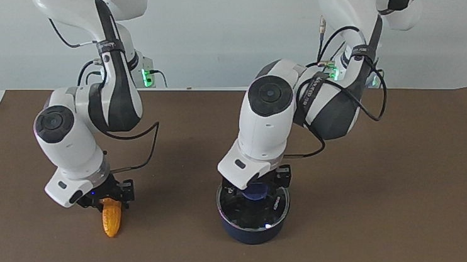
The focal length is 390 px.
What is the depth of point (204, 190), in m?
1.022
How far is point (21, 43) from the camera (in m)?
1.808
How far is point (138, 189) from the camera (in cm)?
101.8
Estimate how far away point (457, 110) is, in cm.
120.8
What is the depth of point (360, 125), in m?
1.163
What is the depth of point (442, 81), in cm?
212.0
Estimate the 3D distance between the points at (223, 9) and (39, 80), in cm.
101.8
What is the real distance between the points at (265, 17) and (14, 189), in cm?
126.3
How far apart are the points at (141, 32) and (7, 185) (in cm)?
102.0
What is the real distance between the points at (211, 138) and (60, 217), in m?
0.450
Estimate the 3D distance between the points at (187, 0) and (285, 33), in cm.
47.7
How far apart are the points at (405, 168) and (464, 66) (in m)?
1.316
